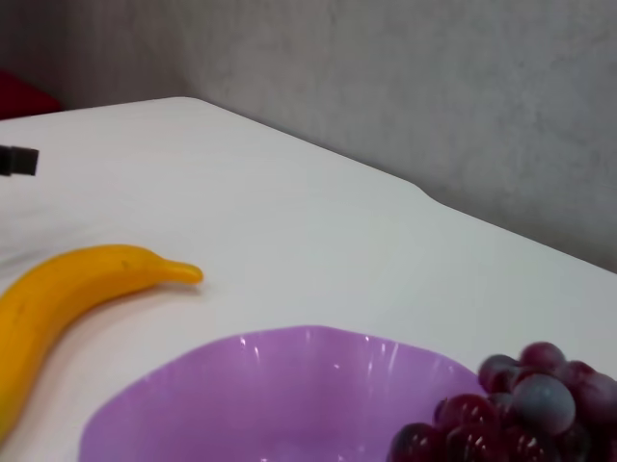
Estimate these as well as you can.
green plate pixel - No green plate visible
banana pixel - column 67, row 289
